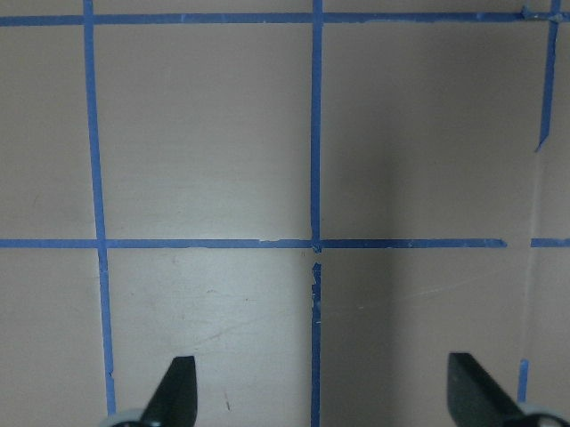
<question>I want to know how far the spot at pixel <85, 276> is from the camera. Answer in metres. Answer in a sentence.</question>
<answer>The z-distance from the camera to the spot at pixel <85, 276> is 0.466 m.</answer>
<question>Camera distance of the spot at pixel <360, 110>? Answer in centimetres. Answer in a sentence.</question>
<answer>The distance from the camera to the spot at pixel <360, 110> is 43.7 cm.</answer>
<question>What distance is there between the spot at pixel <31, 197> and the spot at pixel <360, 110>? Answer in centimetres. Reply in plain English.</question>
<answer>Straight-line distance, the spot at pixel <31, 197> to the spot at pixel <360, 110>: 37.2 cm.</answer>
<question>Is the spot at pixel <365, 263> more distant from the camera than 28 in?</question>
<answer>No</answer>
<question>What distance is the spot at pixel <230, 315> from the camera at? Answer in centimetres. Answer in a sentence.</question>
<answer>The distance between the lens and the spot at pixel <230, 315> is 47.0 cm.</answer>
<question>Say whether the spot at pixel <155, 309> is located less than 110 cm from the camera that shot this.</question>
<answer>Yes</answer>
